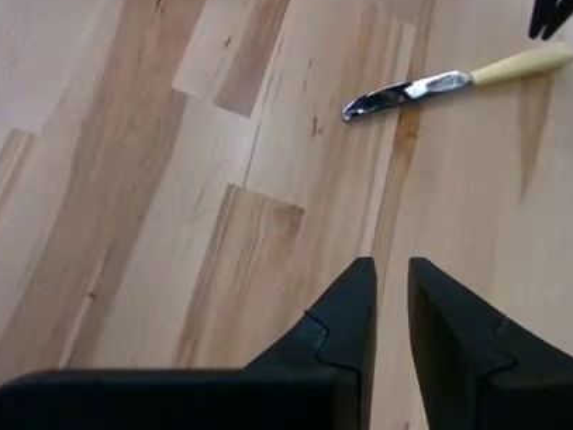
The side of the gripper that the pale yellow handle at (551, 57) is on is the right.
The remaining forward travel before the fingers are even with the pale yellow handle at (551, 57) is 26.9 centimeters.
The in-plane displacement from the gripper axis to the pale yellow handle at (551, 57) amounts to 13.9 centimeters to the right and 4.2 centimeters up.
